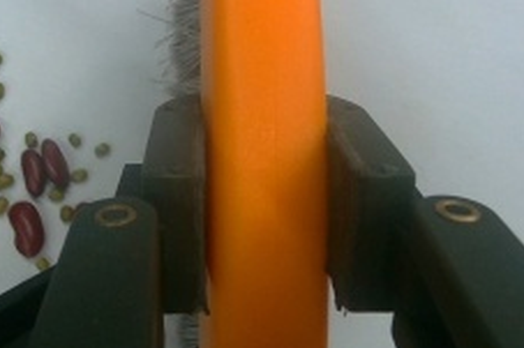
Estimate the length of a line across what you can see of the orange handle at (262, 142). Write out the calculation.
Actual size ~ 2.0 cm
Edges: (208, 142), (324, 142)
Size in the image = 324 - 208 = 116 px
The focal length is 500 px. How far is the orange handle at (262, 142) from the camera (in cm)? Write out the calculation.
Depth = focal length * actual size / size in the image = 500 * 2.0 / 116 = 8.6 cm
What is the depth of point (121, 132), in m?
0.166
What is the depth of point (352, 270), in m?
0.079
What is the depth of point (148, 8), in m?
0.181
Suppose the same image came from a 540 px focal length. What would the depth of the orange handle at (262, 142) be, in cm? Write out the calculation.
Depth = focal length * actual size / size in the image = 540 * 2.0 / 116 = 9.3 cm
